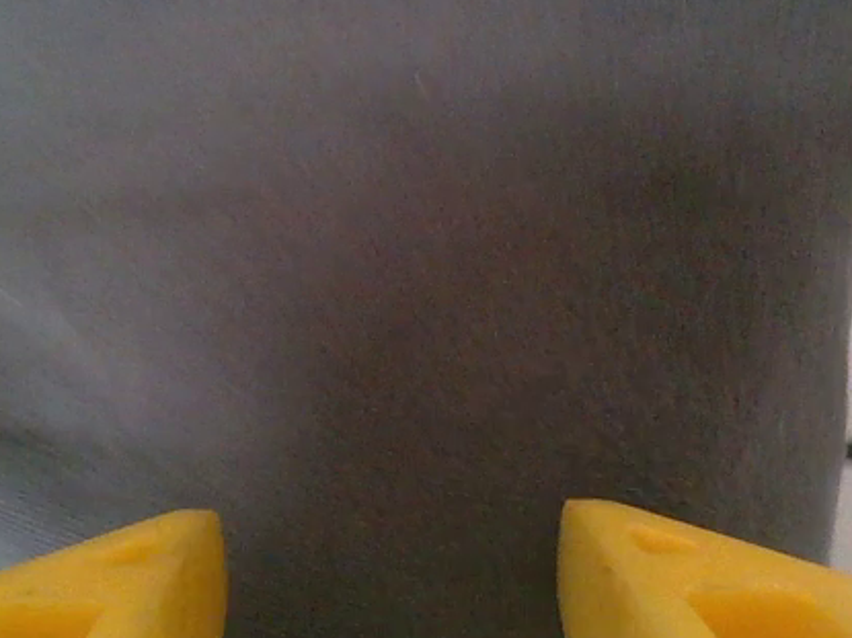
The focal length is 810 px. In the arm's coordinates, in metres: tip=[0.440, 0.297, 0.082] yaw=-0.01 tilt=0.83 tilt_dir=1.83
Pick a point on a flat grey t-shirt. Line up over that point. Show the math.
Flat grey t-shirt: pixel (393, 161)
Where the gripper would land: (432, 545)
Error right in the image ~ -0.005 m
Error up in the image ~ 0.060 m
Image right, in the arm's axes = (cos(yaw), sin(yaw)) = (cos(-0.01), sin(-0.01)) = (1.000, -0.010)
Image up, in the arm's axes = (-sin(yaw), cos(yaw)) = (0.010, 1.000)
Move = error right * image right + error up * image up = -0.005 * (1.000, -0.010) + 0.060 * (0.010, 1.000) = (-0.004, 0.060) m
Target = tip + move = (0.440, 0.297) + (-0.004, 0.060) = (0.436, 0.357) m
Length of the move = sqrt((-0.004)**2 + 0.060**2) = 0.060 m
Lined up to begin with (within 0.02 m)? 0.060 >= 0.02, so no
